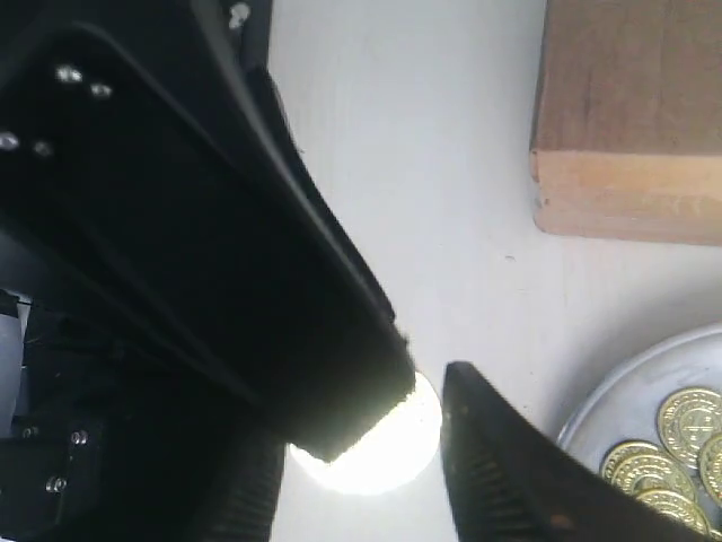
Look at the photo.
### Range to pixel (622, 26) (inches)? Round it.
8

### ok so pixel (693, 94) and pixel (571, 223), which one is further away from the camera in this shot
pixel (571, 223)

### What's the 3D distance pixel (645, 448) to pixel (371, 208) (inches)? Round it.
7

